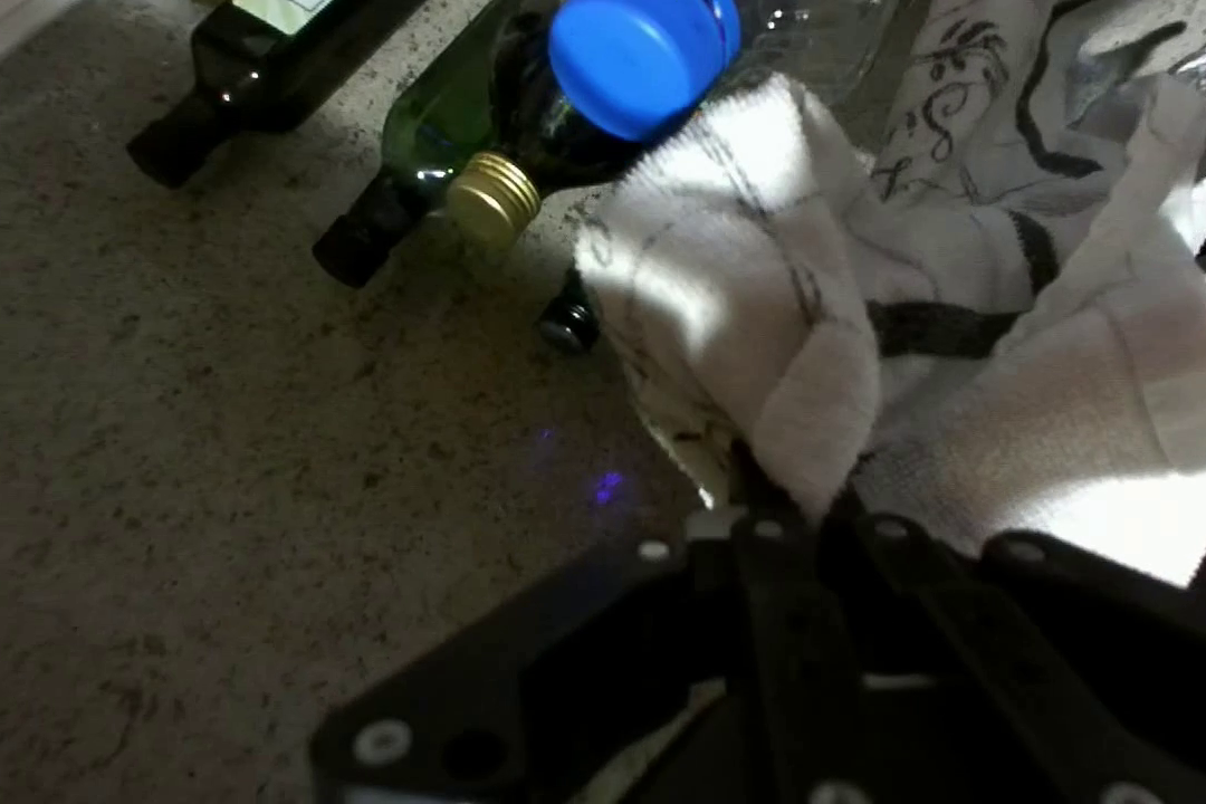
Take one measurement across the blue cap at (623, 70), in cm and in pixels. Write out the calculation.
True size ≈ 4.1 cm
Opposite edges: (554, 70), (721, 70)
Size in pixels = 721 - 554 = 167 px
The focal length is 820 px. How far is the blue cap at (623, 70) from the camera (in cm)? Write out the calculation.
Distance = focal length * true size / size in pixels = 820 * 4.1 / 167 = 20.1 cm
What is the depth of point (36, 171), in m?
0.46
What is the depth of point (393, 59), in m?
0.53
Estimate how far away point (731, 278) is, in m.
0.15
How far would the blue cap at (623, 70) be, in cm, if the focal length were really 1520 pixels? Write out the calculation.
Distance = focal length * true size / size in pixels = 1520 * 4.1 / 167 = 37.3 cm
